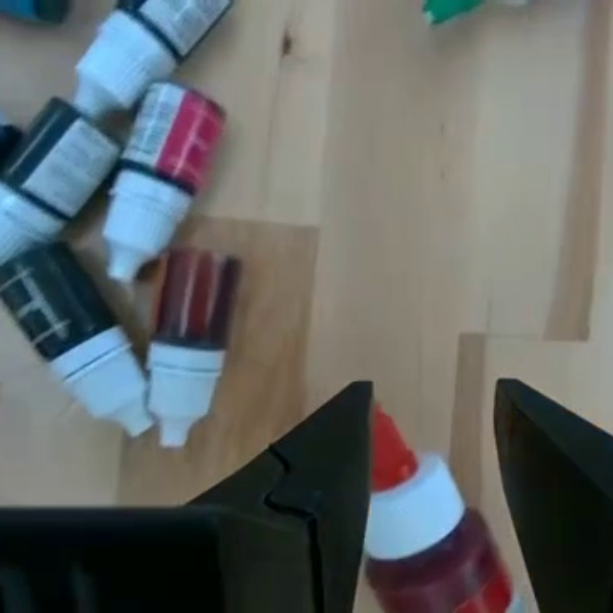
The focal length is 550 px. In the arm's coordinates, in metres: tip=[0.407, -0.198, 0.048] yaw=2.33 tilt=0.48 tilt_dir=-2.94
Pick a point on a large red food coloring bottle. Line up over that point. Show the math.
Large red food coloring bottle: at (436, 571)
Going straight down, the gripper lands at: (378, 387)
Gap right in the image ≈ 0.007 m
Gap up in the image ≈ -0.042 m
Image right, in the arm's axes = (cos(yaw), sin(yaw)) = (cos(2.33), sin(2.33)) = (-0.688, 0.725)
Image up, in the arm's axes = (-sin(yaw), cos(yaw)) = (-0.725, -0.688)
Move = gap right × image right + gap up × image up = 0.007 × (-0.688, 0.725) + (-0.042) × (-0.725, -0.688) = (0.026, 0.034) m
Goal = tip + move = (0.407, -0.198) + (0.026, 0.034) = (0.433, -0.164) m
Length of the move = √(0.026² + 0.034²) = 0.043 m
Lined up before the move (within 0.02 m)? 0.043 ≥ 0.02, so no
